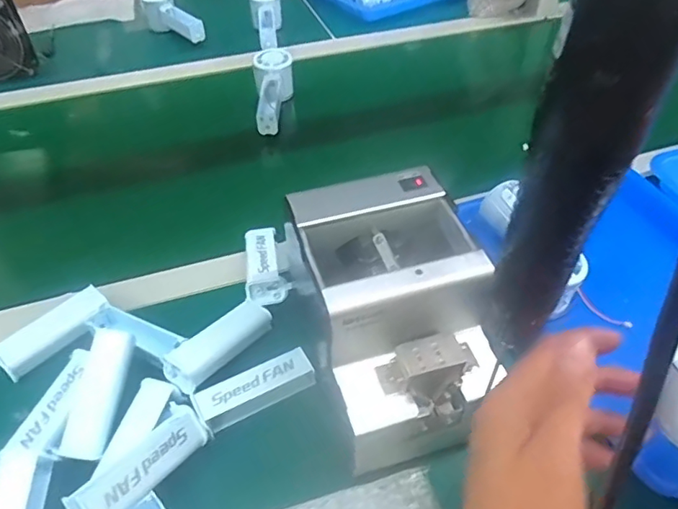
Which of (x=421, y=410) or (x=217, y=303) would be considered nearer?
(x=421, y=410)

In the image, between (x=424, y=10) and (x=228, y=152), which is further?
(x=228, y=152)

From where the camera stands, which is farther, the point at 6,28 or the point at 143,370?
the point at 6,28

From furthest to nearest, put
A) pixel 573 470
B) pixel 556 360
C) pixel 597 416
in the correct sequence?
1. pixel 597 416
2. pixel 556 360
3. pixel 573 470

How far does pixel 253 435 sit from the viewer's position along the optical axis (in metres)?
0.498

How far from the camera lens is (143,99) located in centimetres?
137.9

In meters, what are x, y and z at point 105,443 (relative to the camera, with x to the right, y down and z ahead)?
(-0.182, 0.147, 0.418)

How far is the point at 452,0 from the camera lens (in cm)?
101.5

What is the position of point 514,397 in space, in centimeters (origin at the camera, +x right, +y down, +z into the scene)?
(9.2, 7.5, 27.9)

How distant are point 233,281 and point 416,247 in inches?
8.70

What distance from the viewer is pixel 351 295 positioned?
358 millimetres

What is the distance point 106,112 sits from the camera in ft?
4.678

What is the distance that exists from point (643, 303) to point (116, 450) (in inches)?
22.07

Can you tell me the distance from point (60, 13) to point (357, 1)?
21.96 inches

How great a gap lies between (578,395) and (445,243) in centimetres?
19.2

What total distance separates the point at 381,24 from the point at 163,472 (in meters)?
0.853

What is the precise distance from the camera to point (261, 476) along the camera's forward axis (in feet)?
1.603

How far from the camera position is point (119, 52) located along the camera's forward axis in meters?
0.933

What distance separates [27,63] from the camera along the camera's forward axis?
83.1 centimetres

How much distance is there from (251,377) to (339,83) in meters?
0.797

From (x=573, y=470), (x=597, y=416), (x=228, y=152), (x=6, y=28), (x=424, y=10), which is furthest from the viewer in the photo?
(x=228, y=152)

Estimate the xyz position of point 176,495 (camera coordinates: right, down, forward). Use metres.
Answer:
(-0.137, 0.203, 0.451)

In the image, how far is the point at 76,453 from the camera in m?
0.408
